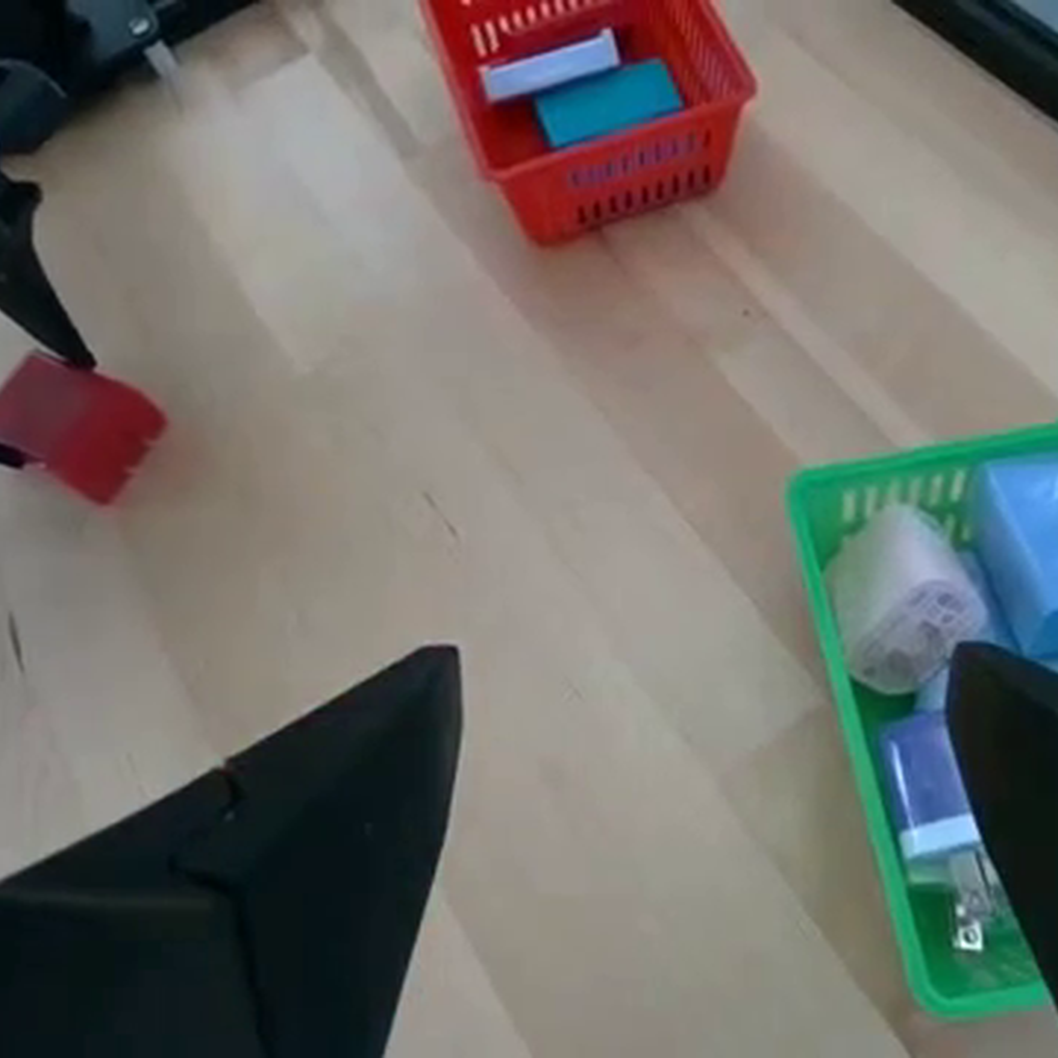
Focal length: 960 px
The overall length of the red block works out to 6.1 centimetres.
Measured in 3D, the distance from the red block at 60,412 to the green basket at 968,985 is 37.7 centimetres.
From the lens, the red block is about 37.9 centimetres away.
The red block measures 4.3 centimetres across.
